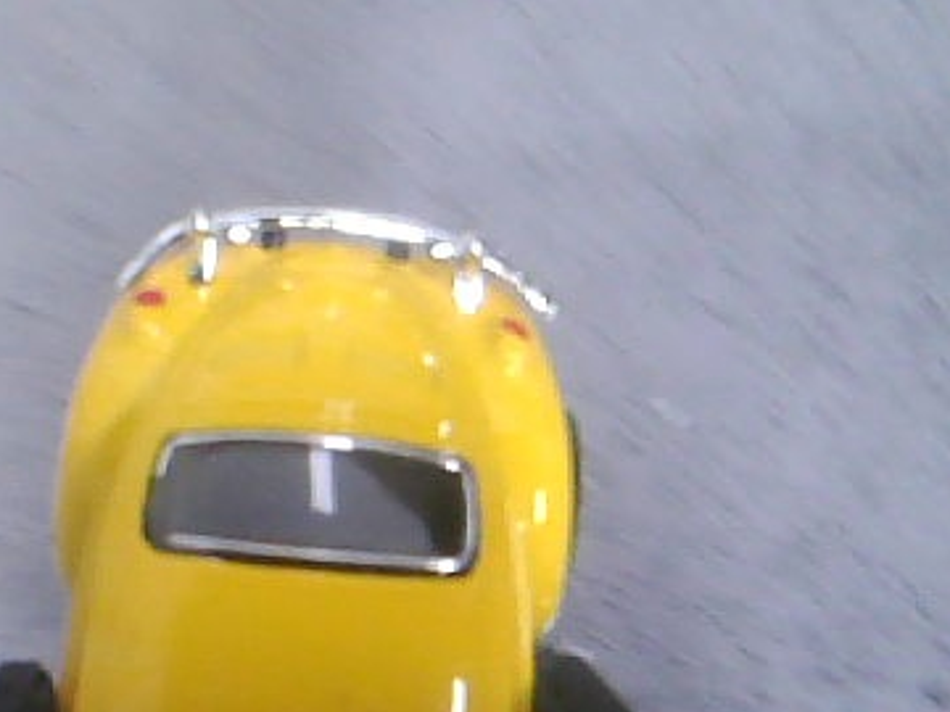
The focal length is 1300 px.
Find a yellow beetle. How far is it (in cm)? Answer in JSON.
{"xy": [320, 457], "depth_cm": 10.1}
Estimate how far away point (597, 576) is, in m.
0.253
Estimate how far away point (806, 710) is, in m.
0.240
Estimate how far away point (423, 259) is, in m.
0.128
